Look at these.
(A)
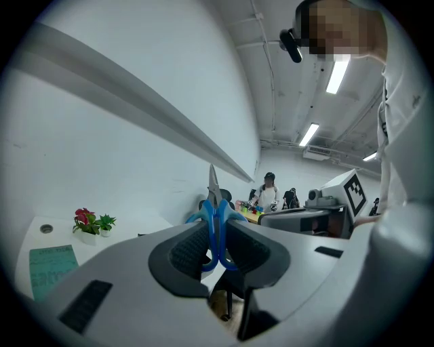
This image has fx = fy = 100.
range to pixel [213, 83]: 2.3 ft
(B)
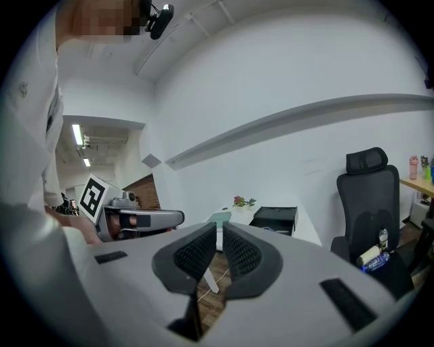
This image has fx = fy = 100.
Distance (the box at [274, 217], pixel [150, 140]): 5.1 ft
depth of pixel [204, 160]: 3.7 ft
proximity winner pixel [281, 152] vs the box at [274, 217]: the box at [274, 217]
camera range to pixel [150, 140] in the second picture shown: 3.9 ft
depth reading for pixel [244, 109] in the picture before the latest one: 5.1 ft
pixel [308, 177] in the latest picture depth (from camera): 2.2 ft
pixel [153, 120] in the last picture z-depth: 4.2 ft
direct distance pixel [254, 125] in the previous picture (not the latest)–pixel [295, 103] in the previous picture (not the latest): 4.0 ft
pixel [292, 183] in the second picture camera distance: 2.5 ft
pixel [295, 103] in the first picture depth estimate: 6.2 ft
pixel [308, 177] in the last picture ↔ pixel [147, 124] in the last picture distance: 6.4 ft
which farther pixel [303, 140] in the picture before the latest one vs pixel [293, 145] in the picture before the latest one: pixel [293, 145] in the picture before the latest one
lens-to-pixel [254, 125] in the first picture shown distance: 7.9 ft
